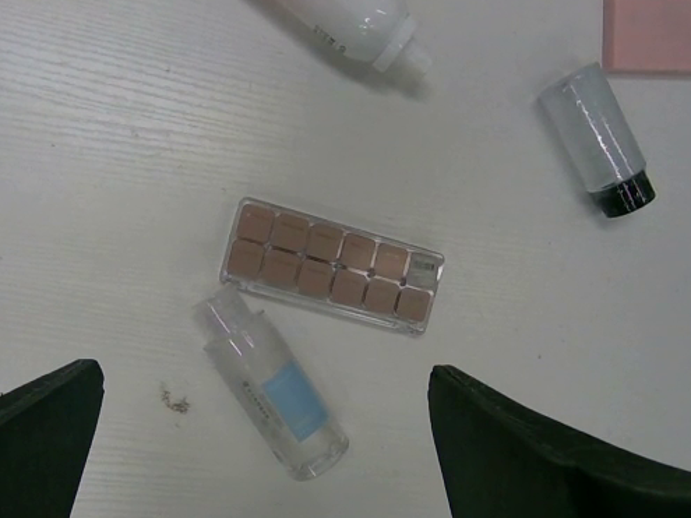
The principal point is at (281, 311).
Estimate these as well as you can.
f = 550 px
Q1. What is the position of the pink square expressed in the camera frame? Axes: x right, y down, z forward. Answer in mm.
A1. (241, -182, 346)

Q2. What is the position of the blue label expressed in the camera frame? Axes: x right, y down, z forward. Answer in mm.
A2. (4, 42, 292)

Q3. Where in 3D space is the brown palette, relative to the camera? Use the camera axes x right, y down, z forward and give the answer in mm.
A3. (18, -29, 316)

